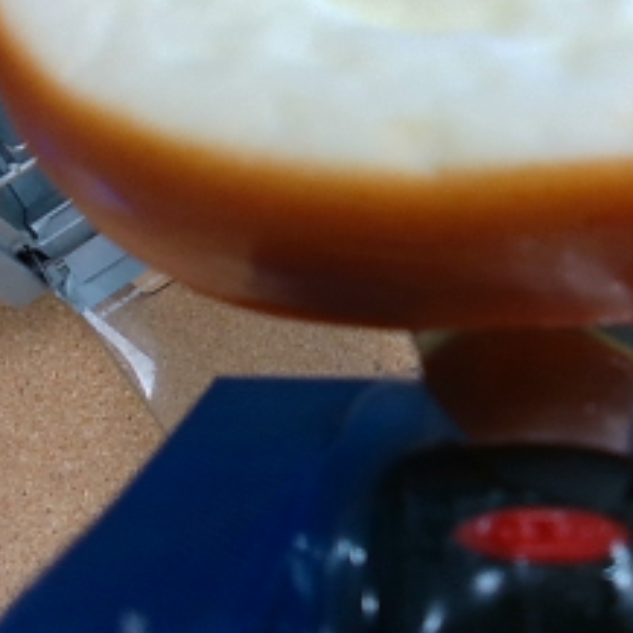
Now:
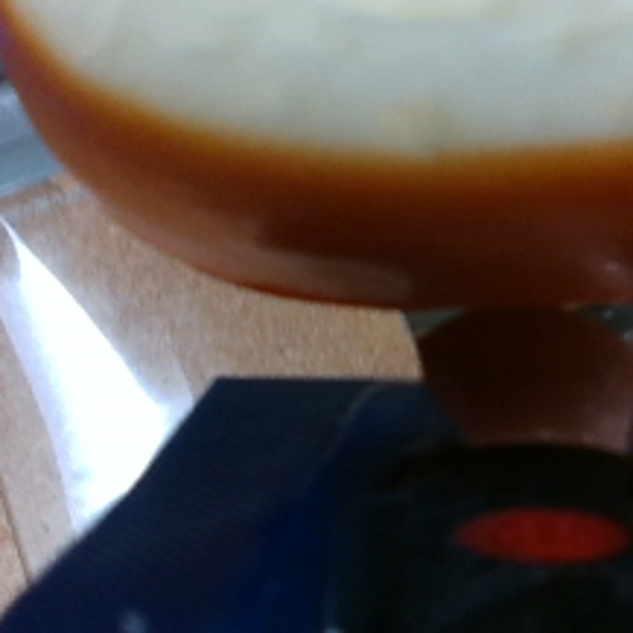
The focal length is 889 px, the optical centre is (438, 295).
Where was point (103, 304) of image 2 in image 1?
[185, 354]
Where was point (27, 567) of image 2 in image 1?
hidden
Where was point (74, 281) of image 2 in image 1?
[163, 345]
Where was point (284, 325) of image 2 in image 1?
[299, 332]
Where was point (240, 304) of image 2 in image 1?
[269, 328]
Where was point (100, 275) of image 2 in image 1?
[178, 337]
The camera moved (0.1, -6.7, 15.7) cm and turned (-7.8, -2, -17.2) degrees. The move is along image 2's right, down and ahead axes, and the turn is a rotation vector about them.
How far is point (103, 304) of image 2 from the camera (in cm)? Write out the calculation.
Match in image 1: (185, 354)
Lens distortion: small
Corrected for the turn = (185, 354) rotated by (7.8, 2, 17.2) degrees = (228, 162)
Parallax in y = 162 - 304 = -142 px
Pixels from centre = 162 - 295 = -133 px
Depth = (focal length × move down - pixels from centre × move ahead) / parallax = (889 × (-6.7) - (-133) × 15.7) / (-142) = (-5956.3 - (-2088.1)) / (-142) = -3868.2 / (-142) = 27.2 cm
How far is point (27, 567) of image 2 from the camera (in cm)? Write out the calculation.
Match in image 1: hidden, so can't triangulate
Depth ≈ 26.0 cm
